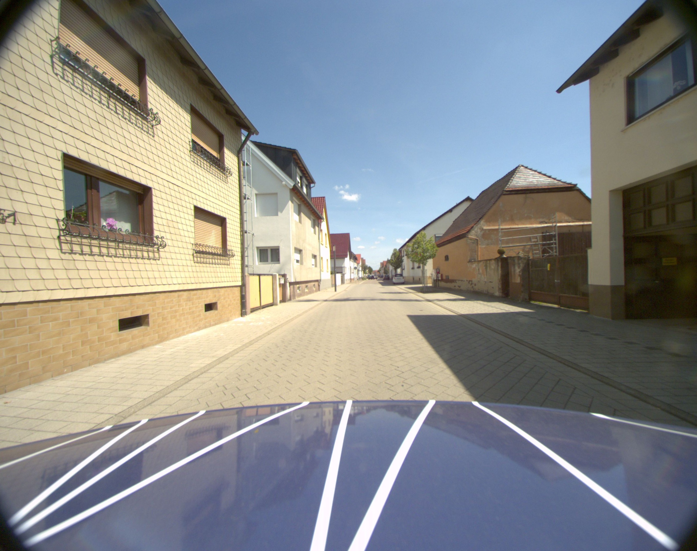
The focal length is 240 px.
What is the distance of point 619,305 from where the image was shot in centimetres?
686

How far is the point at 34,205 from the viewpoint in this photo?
358cm

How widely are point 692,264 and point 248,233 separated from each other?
16.9 m

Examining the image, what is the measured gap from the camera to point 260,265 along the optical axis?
15.1m

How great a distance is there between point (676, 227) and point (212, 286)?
12.0 metres

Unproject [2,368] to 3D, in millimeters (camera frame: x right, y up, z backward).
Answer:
(-4594, -1199, -3241)

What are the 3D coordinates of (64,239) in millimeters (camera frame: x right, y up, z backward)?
(-4703, 636, -4034)

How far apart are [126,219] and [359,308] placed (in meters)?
8.59

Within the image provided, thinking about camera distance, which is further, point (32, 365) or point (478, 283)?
point (478, 283)

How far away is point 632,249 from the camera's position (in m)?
6.77

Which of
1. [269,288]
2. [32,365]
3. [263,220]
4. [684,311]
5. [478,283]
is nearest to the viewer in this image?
[32,365]

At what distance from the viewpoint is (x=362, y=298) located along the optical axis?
16.1 m

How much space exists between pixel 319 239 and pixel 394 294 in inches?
371

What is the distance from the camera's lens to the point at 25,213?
137 inches

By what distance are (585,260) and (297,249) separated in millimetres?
14065

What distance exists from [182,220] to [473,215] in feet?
65.2

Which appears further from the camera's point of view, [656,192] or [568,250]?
[568,250]

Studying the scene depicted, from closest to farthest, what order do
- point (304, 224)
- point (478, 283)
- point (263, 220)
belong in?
1. point (263, 220)
2. point (478, 283)
3. point (304, 224)

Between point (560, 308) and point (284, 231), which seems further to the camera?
point (284, 231)

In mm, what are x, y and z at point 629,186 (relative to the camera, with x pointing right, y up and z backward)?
(7241, 2376, -6333)

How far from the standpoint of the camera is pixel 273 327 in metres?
8.17

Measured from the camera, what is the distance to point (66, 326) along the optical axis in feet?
12.9

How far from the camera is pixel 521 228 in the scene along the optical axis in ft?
54.8
